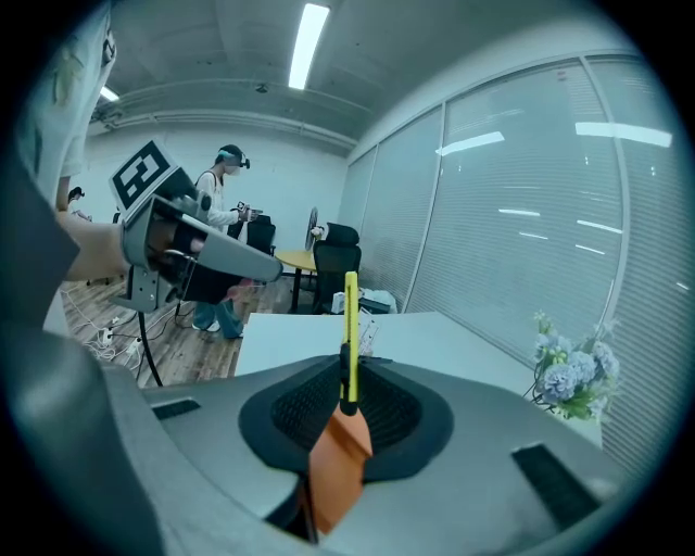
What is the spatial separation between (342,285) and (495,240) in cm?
107.9

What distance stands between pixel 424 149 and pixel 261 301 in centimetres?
248.0

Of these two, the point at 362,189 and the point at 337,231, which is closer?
the point at 337,231

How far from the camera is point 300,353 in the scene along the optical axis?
41.5cm

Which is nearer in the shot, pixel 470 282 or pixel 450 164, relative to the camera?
pixel 470 282

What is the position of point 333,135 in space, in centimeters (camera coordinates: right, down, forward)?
(-24.5, -236.6, 227.2)

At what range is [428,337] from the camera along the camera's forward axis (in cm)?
62.7

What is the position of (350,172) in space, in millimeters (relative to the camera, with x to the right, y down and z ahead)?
(33, -1837, 2649)

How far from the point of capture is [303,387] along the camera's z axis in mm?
64

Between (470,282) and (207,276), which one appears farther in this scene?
(470,282)

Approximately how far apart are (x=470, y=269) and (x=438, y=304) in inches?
11.86

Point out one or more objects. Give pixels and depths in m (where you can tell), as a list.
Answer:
- orange box [335, 469]
- knife [351, 321]: 0.118 m

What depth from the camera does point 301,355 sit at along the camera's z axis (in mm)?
410

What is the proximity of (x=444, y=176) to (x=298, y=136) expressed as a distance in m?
2.890

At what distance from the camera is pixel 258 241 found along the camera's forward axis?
2.629 m

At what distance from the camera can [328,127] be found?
2.387 meters

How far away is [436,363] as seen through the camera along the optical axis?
46.9 centimetres

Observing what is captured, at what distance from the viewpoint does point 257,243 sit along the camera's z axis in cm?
262.8
